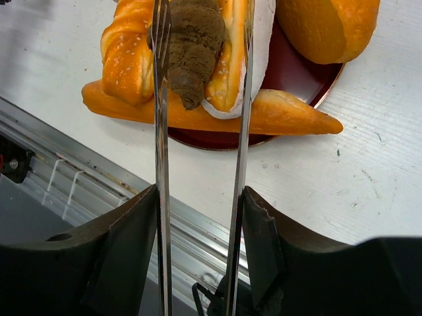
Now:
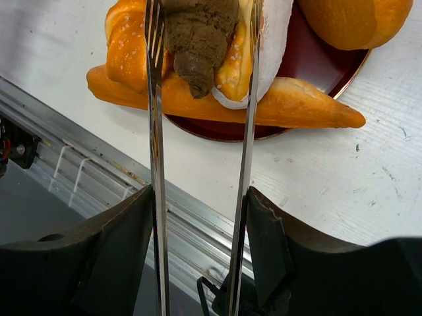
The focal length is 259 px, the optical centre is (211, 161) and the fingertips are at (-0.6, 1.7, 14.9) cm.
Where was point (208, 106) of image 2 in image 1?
[199, 117]
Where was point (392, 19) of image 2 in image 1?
[359, 37]
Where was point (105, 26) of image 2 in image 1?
[101, 44]
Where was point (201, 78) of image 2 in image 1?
[192, 91]
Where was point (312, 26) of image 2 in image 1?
[292, 43]
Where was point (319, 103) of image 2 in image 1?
[300, 112]
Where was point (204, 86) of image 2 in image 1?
[195, 98]
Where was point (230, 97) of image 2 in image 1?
[219, 108]
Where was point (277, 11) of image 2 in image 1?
[259, 31]
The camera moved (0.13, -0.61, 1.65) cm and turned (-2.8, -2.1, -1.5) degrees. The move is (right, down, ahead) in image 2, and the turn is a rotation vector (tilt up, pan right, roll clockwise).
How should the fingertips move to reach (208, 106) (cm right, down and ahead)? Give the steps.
In image 1: (199, 117)
Lens distortion: small
Without the rotation = (199, 117) rotated by (2.8, 2.1, 1.5) degrees = (210, 104)
Parallax in x = 210 - 208 = 2 px, too small to triangulate
Estimated depth ≈ 26.0 cm
Right of the camera = (x - centre x) × depth / focal length = (208 - 211) × 26.0 / 259 = -0.3 cm
Down from the camera = (y - centre y) × depth / focal length = (106 - 161) × 26.0 / 259 = -5.5 cm
Offset = (right, down, depth) - fingertips = (-0.3, -5.5, 26.0) - (-0.6, 1.7, 14.9) = (0.3, -7.2, 11.1) cm
Between the fingers? no
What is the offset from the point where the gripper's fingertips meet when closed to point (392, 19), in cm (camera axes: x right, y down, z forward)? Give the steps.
In image 1: (359, 37)
Lens distortion: small
Without the rotation = (359, 37) rotated by (2.8, 2.1, 1.5) degrees = (379, 22)
Parallax in x = 379 - 392 = -13 px
Pixels from centre = 379 - 211 = 168 px
Depth = (focal length × move right - pixels from centre × move ahead) / parallax = (259 × 0.13 - 168 × 1.65) / (-13) = (33.67 - 277.2) / (-13) = -243.53 / (-13) = 18.7 cm
Right of the camera ≈ 13.3 cm
Down from the camera ≈ -10.4 cm
Offset = (right, down, depth) - fingertips = (13.3, -10.4, 18.7) - (-0.6, 1.7, 14.9) = (13.9, -12.1, 3.8) cm
Between the fingers? no
